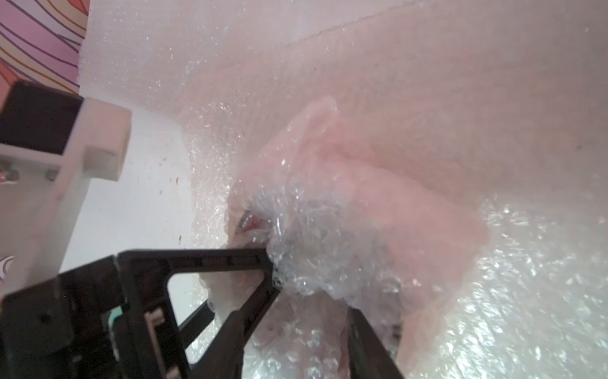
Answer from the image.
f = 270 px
Query: What's the depth of the surface at (112, 152) in this frame? I need it in metres.
Result: Approximately 0.129 meters.
Query: What's the distance from my viewpoint to the surface at (495, 33)? I need it in metres.
Result: The depth is 0.156 meters.
Query: What distance is the surface at (331, 39) from the camera at? I need it in metres.
Result: Close to 0.207 meters.
Query: What is the depth value of the surface at (265, 92)? I need it in metres.
Result: 0.241 meters or so.
Query: Judge whether the surface at (242, 70) lies more than 0.4 meters away from the camera. Yes or no?
Result: No
